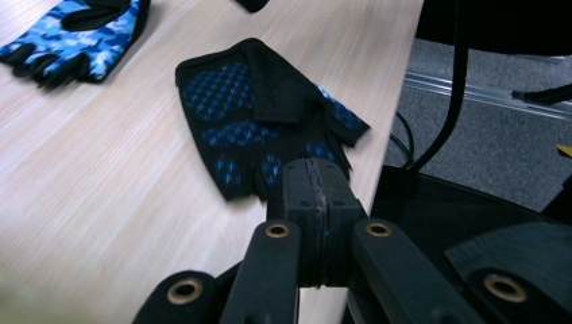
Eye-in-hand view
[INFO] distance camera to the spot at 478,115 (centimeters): 103.1
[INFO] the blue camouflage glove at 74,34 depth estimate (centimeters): 22.1
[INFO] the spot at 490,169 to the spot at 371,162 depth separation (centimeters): 73.9
